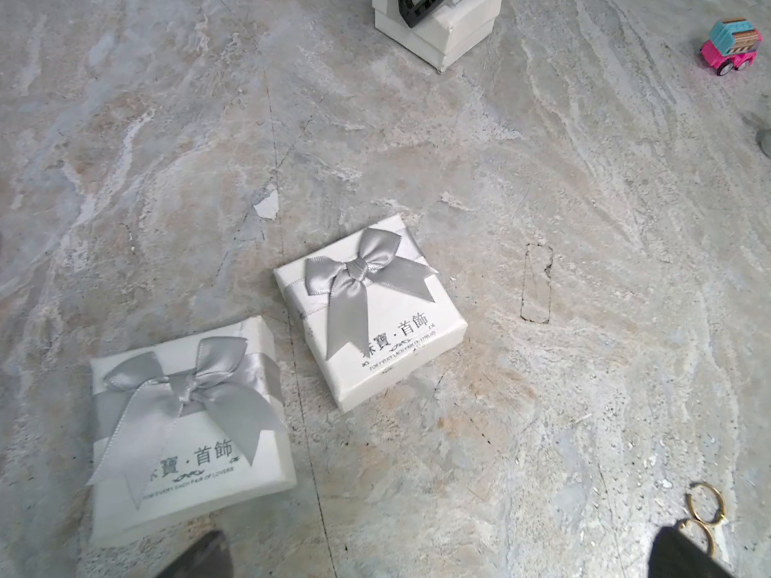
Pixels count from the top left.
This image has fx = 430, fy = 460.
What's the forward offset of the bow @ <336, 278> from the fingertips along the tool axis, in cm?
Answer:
Roughly 13.7 cm
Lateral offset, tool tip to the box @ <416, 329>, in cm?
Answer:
Left: 1.2 cm
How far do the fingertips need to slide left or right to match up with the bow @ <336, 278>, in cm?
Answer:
Left: 5.3 cm
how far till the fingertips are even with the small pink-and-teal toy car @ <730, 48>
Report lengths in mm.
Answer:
Roughly 359 mm
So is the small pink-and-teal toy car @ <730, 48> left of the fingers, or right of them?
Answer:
Right
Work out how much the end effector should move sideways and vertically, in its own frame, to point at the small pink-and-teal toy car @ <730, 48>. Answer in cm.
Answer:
Right: 25.1 cm / up: 10.1 cm
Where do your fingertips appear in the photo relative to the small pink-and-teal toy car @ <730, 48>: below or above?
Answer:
Below
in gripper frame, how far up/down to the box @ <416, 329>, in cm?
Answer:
Down: 2.2 cm
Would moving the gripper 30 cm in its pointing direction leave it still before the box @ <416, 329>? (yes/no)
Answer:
No
